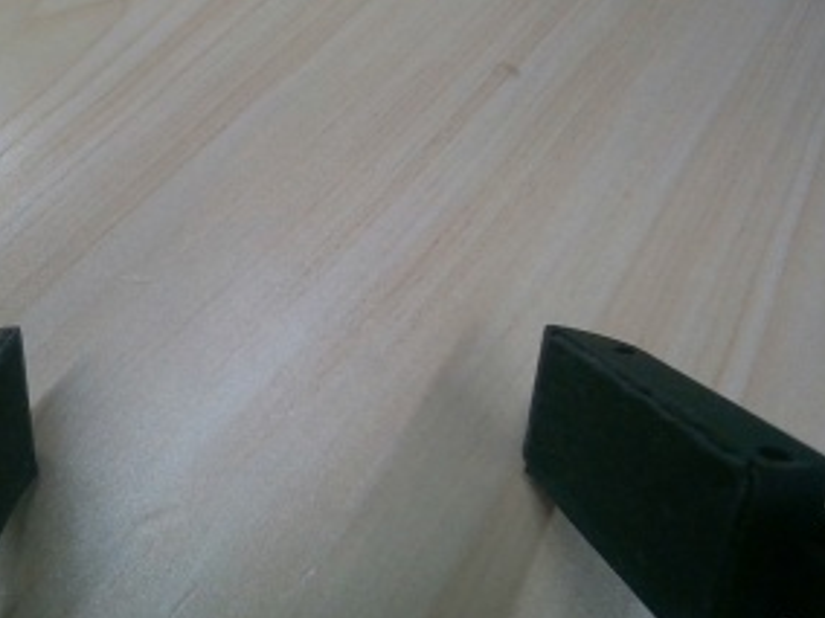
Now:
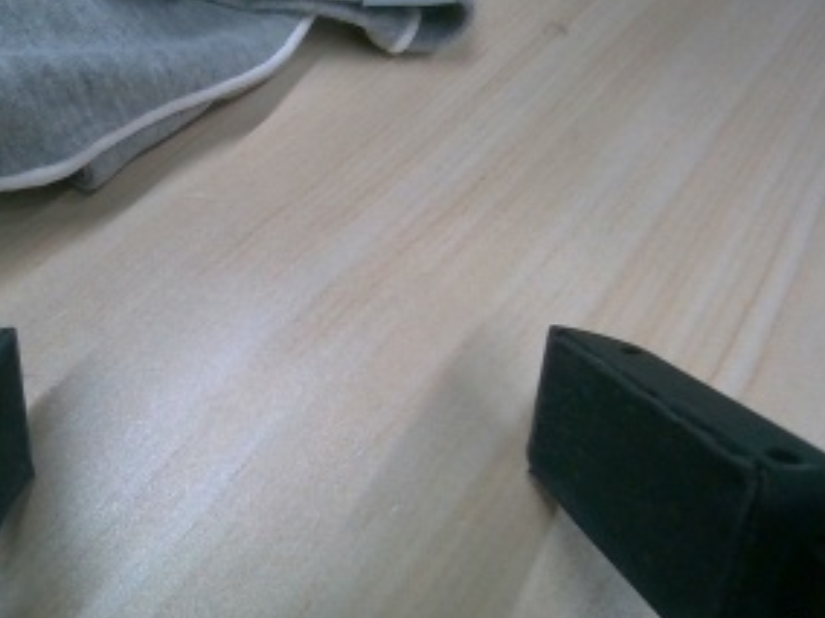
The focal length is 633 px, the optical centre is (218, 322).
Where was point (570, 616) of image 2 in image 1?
out of view
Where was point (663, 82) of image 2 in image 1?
[619, 125]
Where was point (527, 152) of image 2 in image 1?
[481, 210]
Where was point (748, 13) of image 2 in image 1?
[700, 46]
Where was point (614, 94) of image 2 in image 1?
[569, 140]
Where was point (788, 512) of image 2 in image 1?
on the gripper
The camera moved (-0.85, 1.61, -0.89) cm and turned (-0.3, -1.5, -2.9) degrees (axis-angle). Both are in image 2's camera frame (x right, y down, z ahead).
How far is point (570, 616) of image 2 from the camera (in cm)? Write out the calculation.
Match in image 1: out of view, so can't triangulate
Depth ≈ 9.2 cm
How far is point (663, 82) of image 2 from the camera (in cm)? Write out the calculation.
Match in image 1: (619, 125)
Lens distortion: small
Without the rotation = (619, 125) rotated by (0.3, 1.5, 2.9) degrees = (653, 139)
Disparity in y = 139 − 82 = 57 px
Pixels from centre = 139 − 322 = -183 px
Depth = (focal length × move down − pixels from centre × move ahead) ÷ disparity = (633 × 1.61 − (-183) × (-0.89)) ÷ 57 = (1019.13 − 162.87) ÷ 57 = 856.26 ÷ 57 = 15.0 cm
